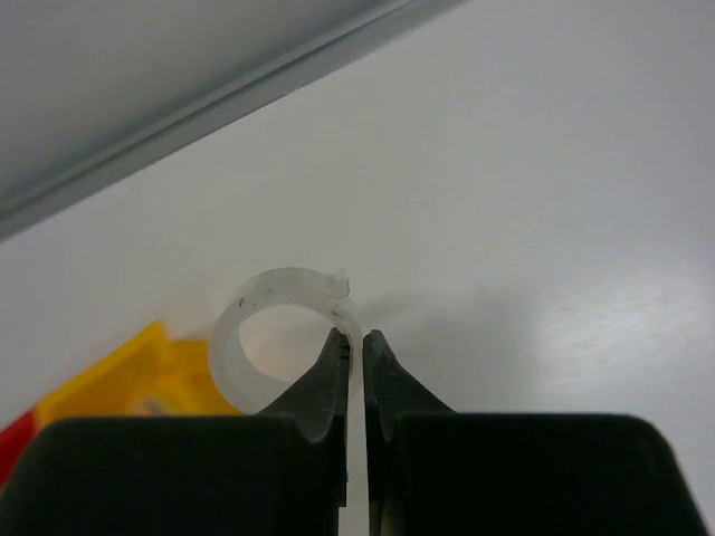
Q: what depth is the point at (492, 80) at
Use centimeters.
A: Depth: 32.5 centimeters.
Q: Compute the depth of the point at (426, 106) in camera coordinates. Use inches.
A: It's about 13.3 inches away.
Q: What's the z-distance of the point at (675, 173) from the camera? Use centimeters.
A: Depth: 27.8 centimeters.
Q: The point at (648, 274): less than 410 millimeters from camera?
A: yes
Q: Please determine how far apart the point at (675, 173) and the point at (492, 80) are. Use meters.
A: About 0.139 meters, straight-line.
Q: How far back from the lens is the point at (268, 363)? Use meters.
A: 0.342 meters or so.
